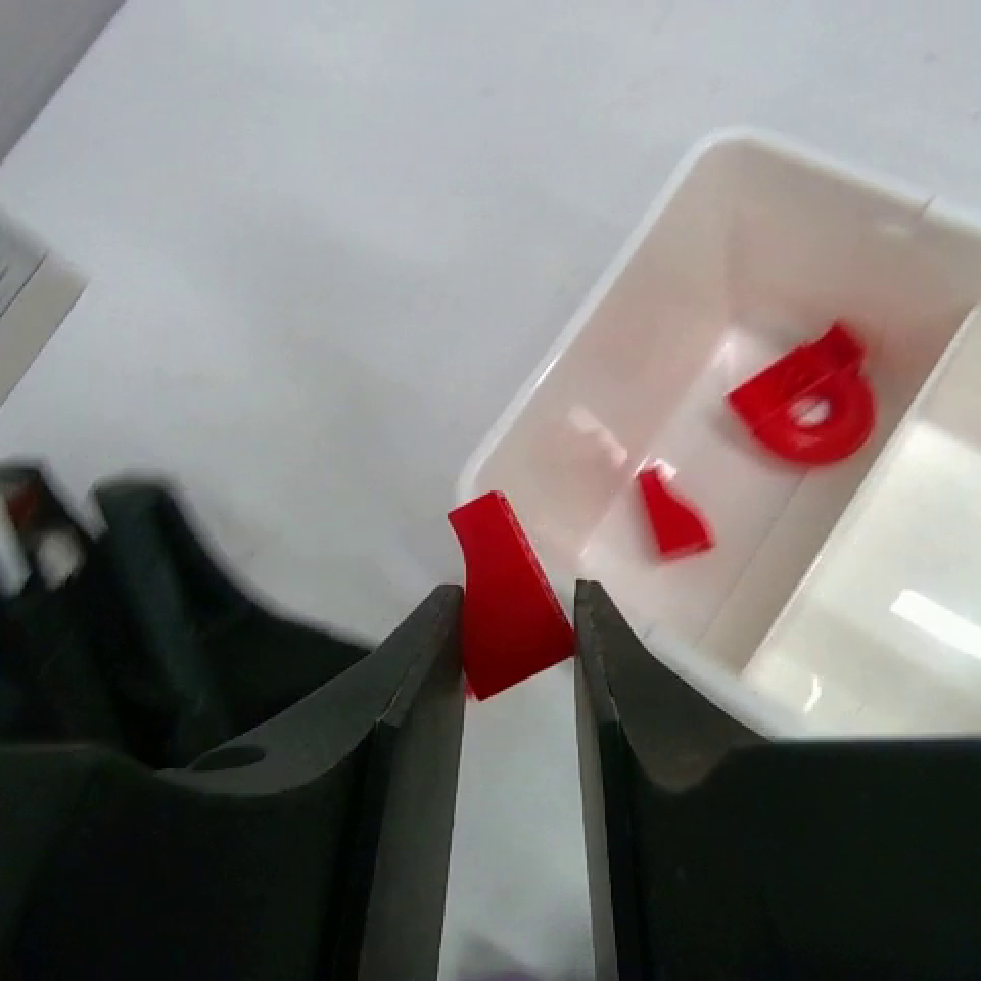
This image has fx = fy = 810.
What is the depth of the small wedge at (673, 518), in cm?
30.6
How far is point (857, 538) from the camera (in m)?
0.278
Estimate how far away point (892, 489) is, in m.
0.279
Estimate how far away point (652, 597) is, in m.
0.291
